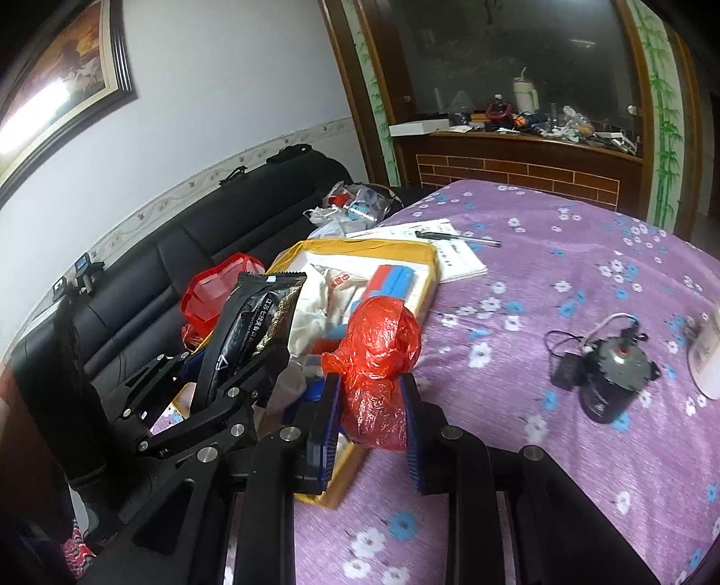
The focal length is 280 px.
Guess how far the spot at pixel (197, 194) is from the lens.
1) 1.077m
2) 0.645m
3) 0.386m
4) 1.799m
1
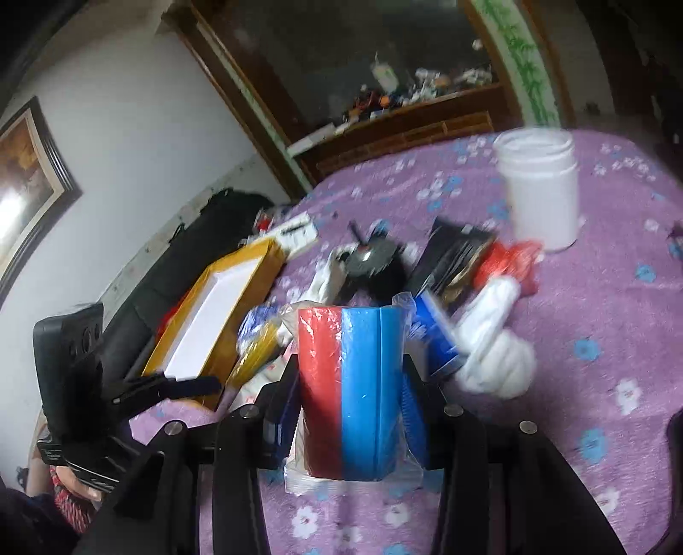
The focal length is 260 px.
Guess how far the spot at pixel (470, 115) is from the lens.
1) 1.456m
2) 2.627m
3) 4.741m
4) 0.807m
4
